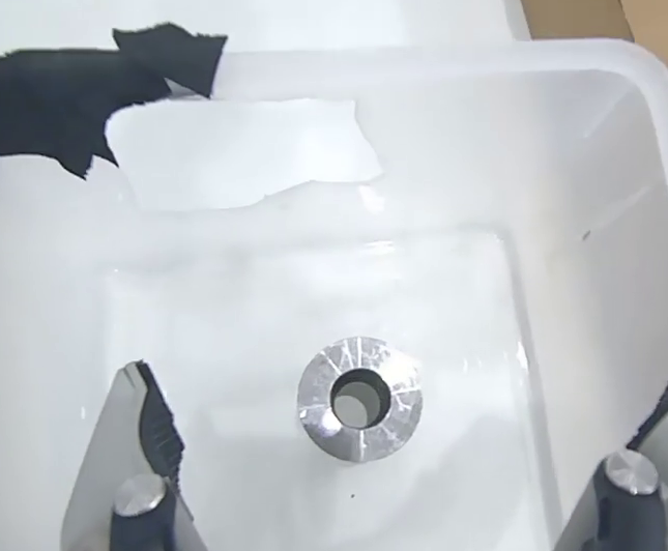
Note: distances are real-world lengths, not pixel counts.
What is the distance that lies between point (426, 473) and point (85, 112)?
6.33 inches

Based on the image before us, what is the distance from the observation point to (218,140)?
0.486 feet

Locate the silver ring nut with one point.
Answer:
(358, 399)

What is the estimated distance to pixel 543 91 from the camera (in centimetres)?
13.4

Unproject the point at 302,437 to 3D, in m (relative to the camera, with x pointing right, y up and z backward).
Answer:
(-0.013, -0.063, -0.193)

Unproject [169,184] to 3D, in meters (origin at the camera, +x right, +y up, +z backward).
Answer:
(-0.051, 0.028, -0.168)

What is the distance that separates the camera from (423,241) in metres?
0.213

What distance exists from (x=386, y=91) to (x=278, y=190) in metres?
0.058

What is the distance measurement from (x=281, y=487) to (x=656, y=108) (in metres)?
0.176

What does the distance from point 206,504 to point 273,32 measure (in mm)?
209

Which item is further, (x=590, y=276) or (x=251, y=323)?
(x=251, y=323)

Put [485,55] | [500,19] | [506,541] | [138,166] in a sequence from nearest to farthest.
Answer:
[485,55] → [138,166] → [506,541] → [500,19]

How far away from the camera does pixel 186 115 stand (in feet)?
0.453

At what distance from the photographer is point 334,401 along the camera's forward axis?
0.493 feet

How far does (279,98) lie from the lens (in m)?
0.134

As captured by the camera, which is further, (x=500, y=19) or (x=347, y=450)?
(x=500, y=19)

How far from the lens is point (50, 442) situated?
19.5cm

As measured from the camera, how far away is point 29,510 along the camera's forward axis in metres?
0.187
